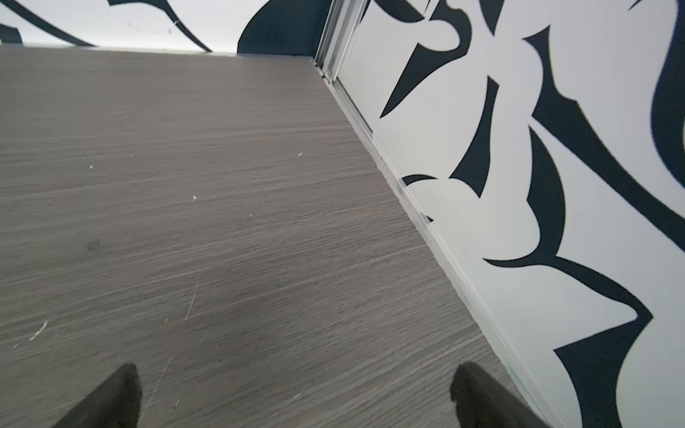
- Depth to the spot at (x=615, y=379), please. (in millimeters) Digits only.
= 310
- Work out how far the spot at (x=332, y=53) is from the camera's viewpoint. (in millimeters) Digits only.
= 536
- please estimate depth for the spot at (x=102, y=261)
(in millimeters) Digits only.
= 223
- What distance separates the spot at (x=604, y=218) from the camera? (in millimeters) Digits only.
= 294
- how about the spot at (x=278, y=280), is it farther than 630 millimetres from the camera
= No.
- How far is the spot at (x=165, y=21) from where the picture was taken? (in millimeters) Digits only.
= 396
